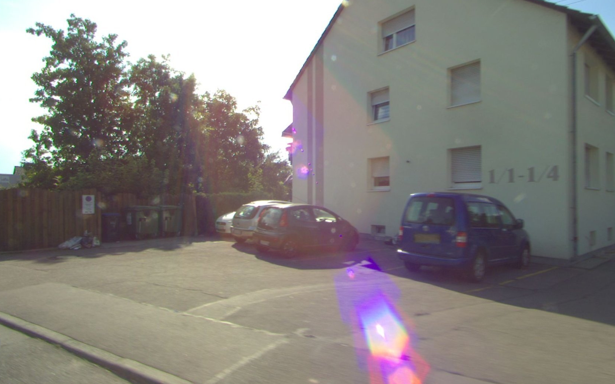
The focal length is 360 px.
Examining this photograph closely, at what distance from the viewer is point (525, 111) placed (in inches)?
409

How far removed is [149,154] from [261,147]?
450 inches

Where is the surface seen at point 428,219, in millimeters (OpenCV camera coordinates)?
(2913, 628, 8588)

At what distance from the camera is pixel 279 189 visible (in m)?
26.2

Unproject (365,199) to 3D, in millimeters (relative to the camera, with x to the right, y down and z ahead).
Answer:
(2440, 317, 15144)

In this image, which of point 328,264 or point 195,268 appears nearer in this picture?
point 195,268

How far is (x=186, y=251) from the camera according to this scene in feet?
38.3

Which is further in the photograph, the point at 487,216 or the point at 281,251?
the point at 281,251

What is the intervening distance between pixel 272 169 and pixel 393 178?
17.7m

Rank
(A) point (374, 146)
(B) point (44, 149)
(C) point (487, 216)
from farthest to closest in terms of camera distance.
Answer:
(B) point (44, 149), (A) point (374, 146), (C) point (487, 216)

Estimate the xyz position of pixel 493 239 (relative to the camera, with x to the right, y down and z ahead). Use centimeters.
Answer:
(409, 99, 782)

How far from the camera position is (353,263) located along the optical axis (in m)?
9.77

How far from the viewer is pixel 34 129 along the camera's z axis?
928 inches

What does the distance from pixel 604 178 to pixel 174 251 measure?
1458 cm

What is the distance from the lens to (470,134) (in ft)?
38.2

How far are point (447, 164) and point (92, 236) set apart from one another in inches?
480

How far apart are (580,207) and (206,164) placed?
21699 mm

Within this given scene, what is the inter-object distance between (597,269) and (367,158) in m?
8.39

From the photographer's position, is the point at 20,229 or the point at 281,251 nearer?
the point at 281,251

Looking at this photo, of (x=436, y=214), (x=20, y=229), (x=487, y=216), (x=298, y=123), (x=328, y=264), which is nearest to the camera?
(x=487, y=216)

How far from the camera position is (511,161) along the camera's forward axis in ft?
35.0

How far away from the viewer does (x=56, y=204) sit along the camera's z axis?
11.9 meters

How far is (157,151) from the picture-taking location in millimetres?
23412
